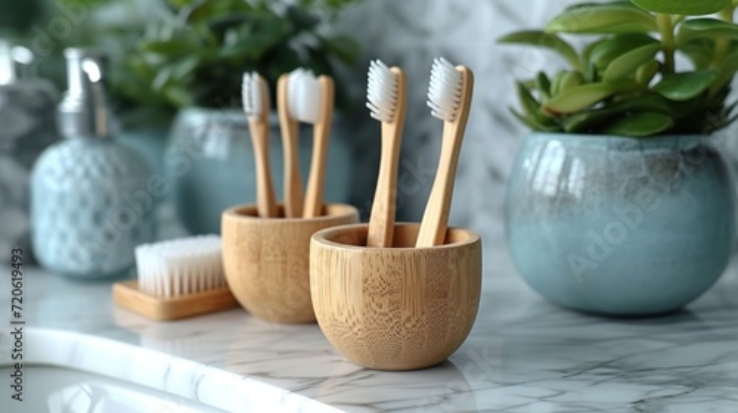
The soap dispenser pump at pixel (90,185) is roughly 8.3 centimeters across.
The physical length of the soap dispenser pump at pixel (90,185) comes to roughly 16.3 centimeters.
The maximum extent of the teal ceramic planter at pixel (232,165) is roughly 14.3 centimeters.
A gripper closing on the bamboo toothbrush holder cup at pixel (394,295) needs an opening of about 9.2 centimeters.
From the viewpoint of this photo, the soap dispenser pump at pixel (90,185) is 96.3 centimeters away.
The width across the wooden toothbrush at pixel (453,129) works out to 1.1 centimeters.
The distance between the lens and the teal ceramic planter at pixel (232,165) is 100.4 centimeters.
